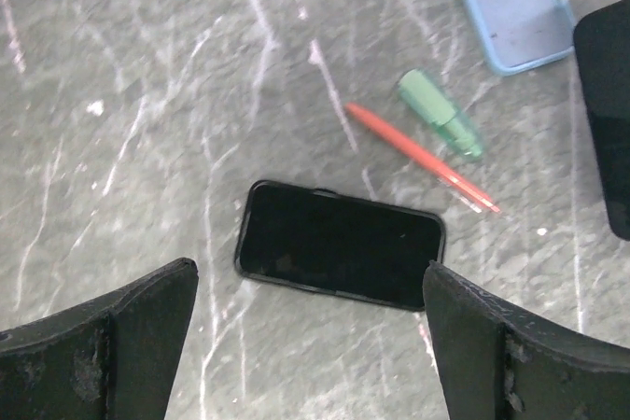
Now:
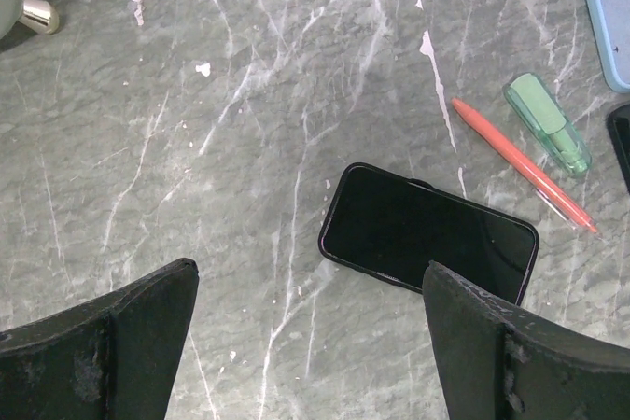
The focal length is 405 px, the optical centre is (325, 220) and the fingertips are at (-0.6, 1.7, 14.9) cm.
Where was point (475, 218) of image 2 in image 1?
[383, 217]
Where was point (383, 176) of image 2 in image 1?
[288, 190]
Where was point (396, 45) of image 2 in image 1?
[285, 58]
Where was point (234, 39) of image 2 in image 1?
[123, 73]
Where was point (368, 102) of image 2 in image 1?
[265, 118]
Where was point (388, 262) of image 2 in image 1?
[307, 272]
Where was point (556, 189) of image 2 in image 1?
[457, 177]
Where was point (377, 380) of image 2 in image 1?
[313, 388]
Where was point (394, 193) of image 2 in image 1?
[302, 204]
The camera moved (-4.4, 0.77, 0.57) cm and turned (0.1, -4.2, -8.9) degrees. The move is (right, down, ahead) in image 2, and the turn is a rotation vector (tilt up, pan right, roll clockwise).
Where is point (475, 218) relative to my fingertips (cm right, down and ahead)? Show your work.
Same point in image 1: (383, 217)
Lens distortion: small
Corrected for the turn = (383, 217) rotated by (-0.1, 4.2, 8.9) degrees = (413, 229)
Disparity in x = 413 - 475 = -62 px
Pixels from centre = 413 - 325 = 88 px
Depth = (focal length × move right - pixels from centre × move ahead) / disparity = (405 × (-4.4) - 88 × 0.57) / (-62) = (-1782 - 50.16) / (-62) = -1832.16 / (-62) = 29.6 cm
Right of the camera = (x - centre x) × depth / focal length = (475 - 325) × 29.6 / 405 = 11.0 cm
Down from the camera = (y - centre y) × depth / focal length = (218 - 220) × 29.6 / 405 = -0.1 cm
From the fingertips = (right, down, depth) - fingertips = (11.0, -0.1, 29.6) - (-0.6, 1.7, 14.9) = (11.6, -1.8, 14.7) cm
Would the fingertips close on that exact spot? no
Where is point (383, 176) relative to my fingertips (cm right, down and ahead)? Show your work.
Same point in image 1: (288, 190)
Lens distortion: small
Corrected for the turn = (288, 190) rotated by (-0.1, 4.2, 8.9) degrees = (323, 188)
Disparity in x = 323 - 383 = -60 px
Pixels from centre = 323 - 325 = -2 px
Depth = (focal length × move right - pixels from centre × move ahead) / disparity = (405 × (-4.4) - (-2) × 0.57) / (-60) = (-1782 - (-1.14)) / (-60) = -1780.86 / (-60) = 29.7 cm
Right of the camera = (x - centre x) × depth / focal length = (383 - 325) × 29.7 / 405 = 4.3 cm
Down from the camera = (y - centre y) × depth / focal length = (176 - 220) × 29.7 / 405 = -3.2 cm
From the fingertips = (right, down, depth) - fingertips = (4.3, -3.2, 29.7) - (-0.6, 1.7, 14.9) = (4.9, -4.9, 14.8) cm
Would the fingertips close on that exact spot? no
